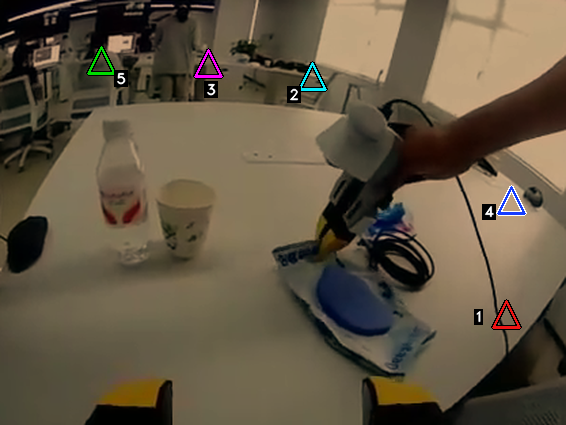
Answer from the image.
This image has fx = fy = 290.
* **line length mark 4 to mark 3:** 3.1 m
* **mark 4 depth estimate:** 1.0 m
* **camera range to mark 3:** 2.9 m
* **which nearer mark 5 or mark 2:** Mark 5
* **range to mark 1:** 0.4 m
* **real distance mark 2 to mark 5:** 2.6 m
